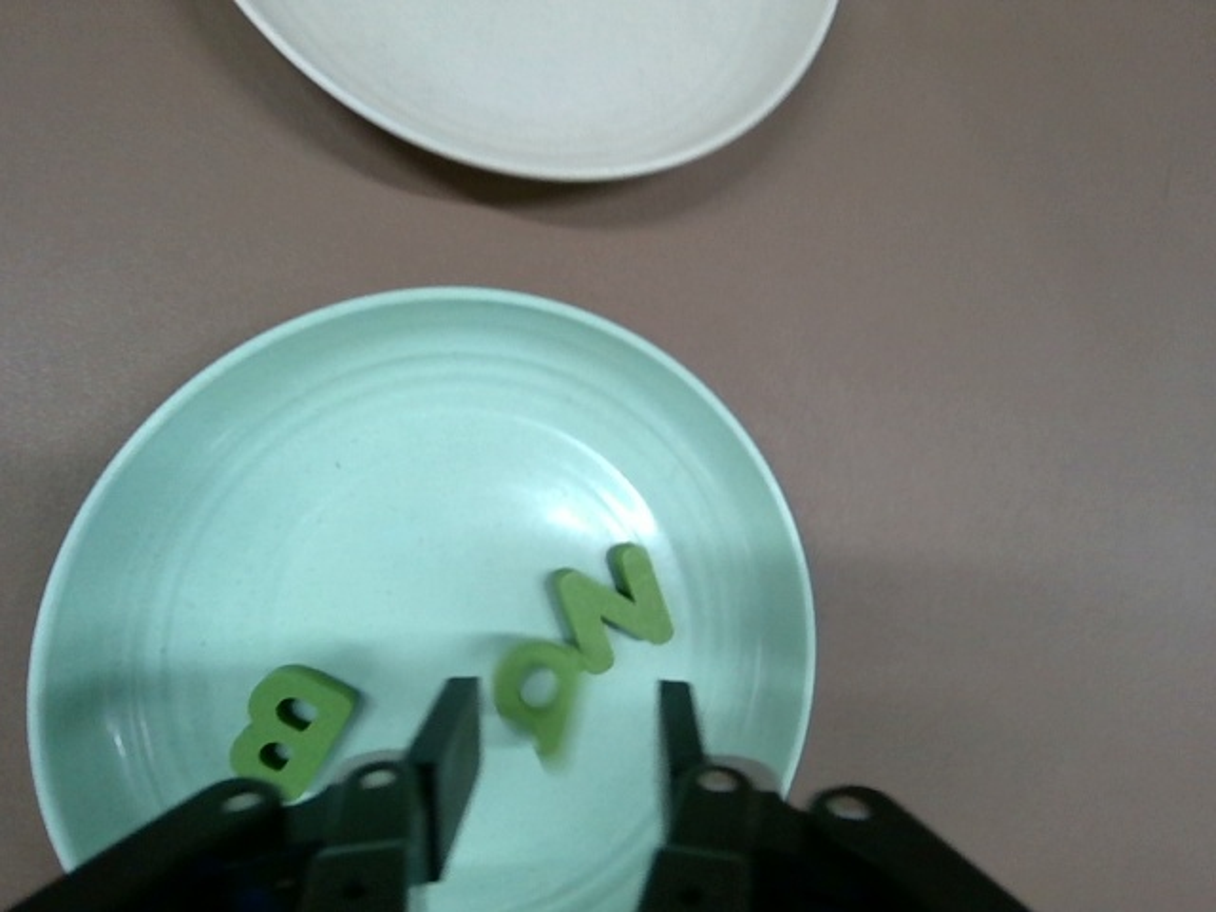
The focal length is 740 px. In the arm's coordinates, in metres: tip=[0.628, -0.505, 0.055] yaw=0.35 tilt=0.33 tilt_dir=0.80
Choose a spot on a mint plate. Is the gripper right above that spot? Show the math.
Mint plate: at (228, 475)
Where the gripper would land: (528, 690)
Gap right in the picture ~ -0.077 m
Gap up in the picture ~ 0.062 m
Picture right, in the arm's axes = (cos(yaw), sin(yaw)) = (cos(0.35), sin(0.35)) = (0.939, 0.343)
Picture up, in the arm's axes = (-sin(yaw), cos(yaw)) = (-0.343, 0.939)
Move = gap right * picture right + gap up * picture up = -0.077 * (0.939, 0.343) + 0.062 * (-0.343, 0.939) = (-0.094, 0.032) m
Target = tip + move = (0.628, -0.505) + (-0.094, 0.032) = (0.534, -0.473) m
Distance to move = sqrt((-0.094)**2 + 0.032**2) = 0.099 m
Lined up (within 0.02 m)? 0.099 >= 0.02, so no
